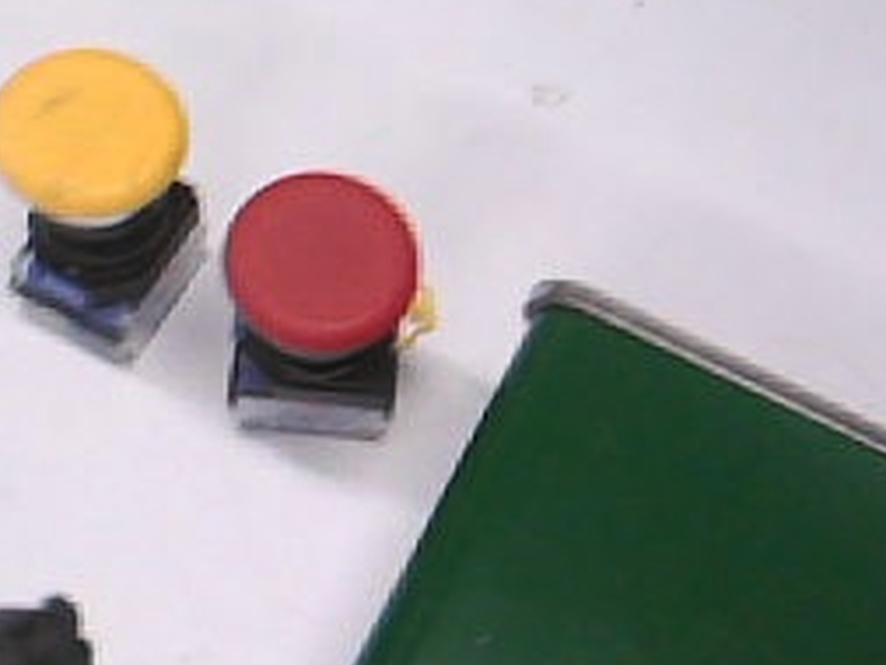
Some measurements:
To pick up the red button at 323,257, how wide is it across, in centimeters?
3.7
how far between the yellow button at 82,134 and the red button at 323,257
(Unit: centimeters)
5.3
